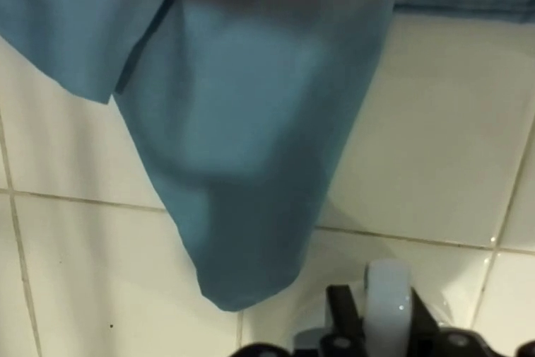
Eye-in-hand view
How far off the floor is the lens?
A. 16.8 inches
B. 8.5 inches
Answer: B
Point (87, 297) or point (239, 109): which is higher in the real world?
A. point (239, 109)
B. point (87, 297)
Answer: A
